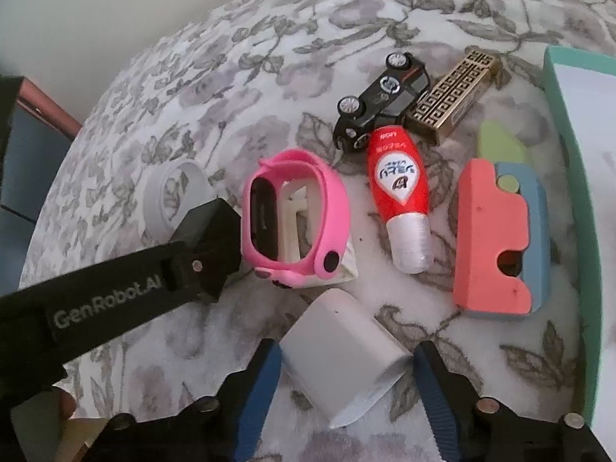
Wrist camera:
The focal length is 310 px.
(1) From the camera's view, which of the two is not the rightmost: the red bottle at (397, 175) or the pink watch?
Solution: the pink watch
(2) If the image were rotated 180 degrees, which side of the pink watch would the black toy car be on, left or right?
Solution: left
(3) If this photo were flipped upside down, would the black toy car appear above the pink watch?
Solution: no
